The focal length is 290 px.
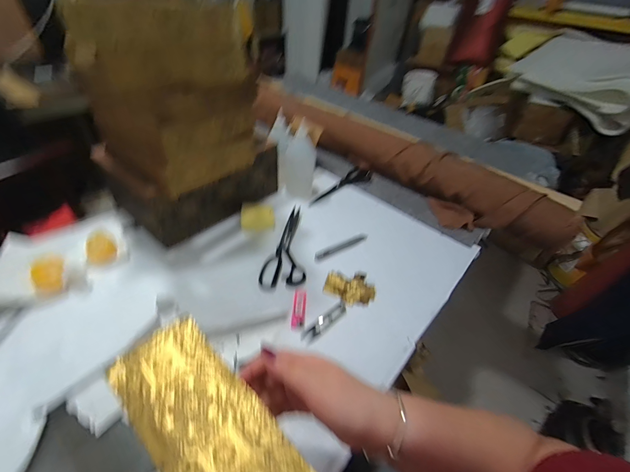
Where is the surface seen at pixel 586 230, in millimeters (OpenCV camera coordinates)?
(1213, -26, 1300)

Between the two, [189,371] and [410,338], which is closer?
[189,371]

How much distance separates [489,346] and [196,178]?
4.511 ft

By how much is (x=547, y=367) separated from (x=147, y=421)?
5.085ft

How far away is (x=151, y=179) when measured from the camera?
0.516m

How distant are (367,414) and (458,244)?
1.825ft

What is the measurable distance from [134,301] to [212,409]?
0.367 m

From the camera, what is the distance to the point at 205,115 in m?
0.486

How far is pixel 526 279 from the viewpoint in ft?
4.952

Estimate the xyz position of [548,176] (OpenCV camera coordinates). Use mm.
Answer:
(1153, -294, 1440)

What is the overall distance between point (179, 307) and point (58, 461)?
0.758ft

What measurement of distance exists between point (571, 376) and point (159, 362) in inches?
66.04

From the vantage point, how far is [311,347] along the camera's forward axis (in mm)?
494

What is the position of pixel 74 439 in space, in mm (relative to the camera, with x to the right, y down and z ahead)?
(-316, 268, 384)

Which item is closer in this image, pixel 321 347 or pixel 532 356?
pixel 321 347

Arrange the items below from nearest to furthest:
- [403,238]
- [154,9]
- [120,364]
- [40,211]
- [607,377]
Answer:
[120,364] → [154,9] → [403,238] → [40,211] → [607,377]

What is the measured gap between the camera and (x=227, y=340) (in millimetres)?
482

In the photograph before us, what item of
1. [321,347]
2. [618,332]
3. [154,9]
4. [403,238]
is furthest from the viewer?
[618,332]

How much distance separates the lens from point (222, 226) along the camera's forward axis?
2.230 feet

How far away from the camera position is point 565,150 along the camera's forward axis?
166.4 cm

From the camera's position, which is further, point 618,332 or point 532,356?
point 532,356

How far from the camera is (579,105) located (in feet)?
4.510

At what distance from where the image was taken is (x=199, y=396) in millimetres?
245
